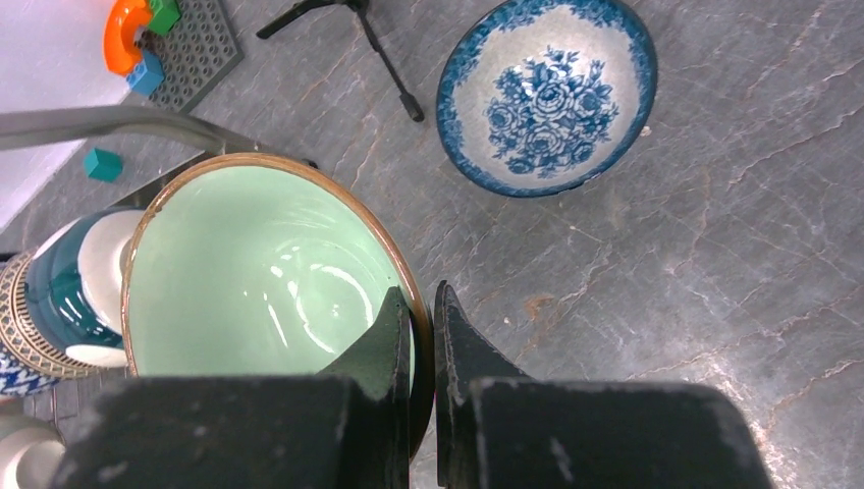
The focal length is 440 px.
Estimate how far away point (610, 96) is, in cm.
25.6
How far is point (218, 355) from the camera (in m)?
0.17
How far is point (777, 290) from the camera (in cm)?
22.7
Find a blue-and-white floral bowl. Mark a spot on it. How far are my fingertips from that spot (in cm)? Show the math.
Where the fingertips would meet: pixel (425, 295), depth ≈ 15.0 cm
Blue-and-white floral bowl: pixel (547, 89), depth ≈ 28.0 cm
Ahead = object depth - fingertip depth = 28.0 - 15.0 = 13.0 cm
Right of the fingertips ≈ 7.7 cm
Down from the fingertips ≈ -11.7 cm
Straight-line distance = sqrt(ahead^2 + right^2 + down^2) = sqrt(13.0^2 + 7.7^2 + (-11.7)^2) = 19.1 cm
